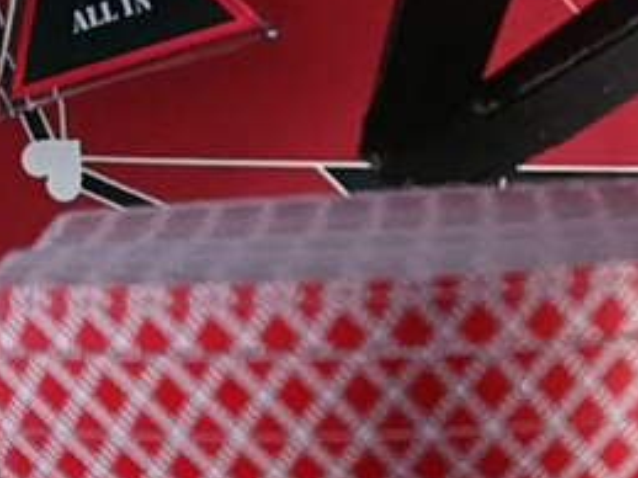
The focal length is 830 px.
<question>Camera distance of pixel (x=240, y=62), in inches? Answer in JSON.</question>
<answer>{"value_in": 7.2}</answer>
<question>How far from the camera would you say pixel (x=599, y=57) is, in inches? Answer in JSON.</question>
<answer>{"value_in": 3.6}</answer>
<question>I need the actual distance from pixel (x=240, y=62) to pixel (x=272, y=124), not the on-screen one. I need it in inches. Answer in JSON.</question>
<answer>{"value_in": 0.6}</answer>
<question>Report the depth value at pixel (x=585, y=23). I need it in inches. Answer in JSON.</question>
<answer>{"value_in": 3.7}</answer>
<question>Is pixel (x=602, y=89) nearer the camera than pixel (x=272, y=124), or is it the reverse? Answer in JSON.</question>
<answer>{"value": "pixel (x=602, y=89)"}</answer>
<question>Give me the range from the camera to pixel (x=294, y=181). I need it in inches. Answer in JSON.</question>
<answer>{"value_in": 7.5}</answer>
<question>is pixel (x=585, y=89) further away than 2 inches from cam
Answer in JSON.</question>
<answer>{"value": true}</answer>
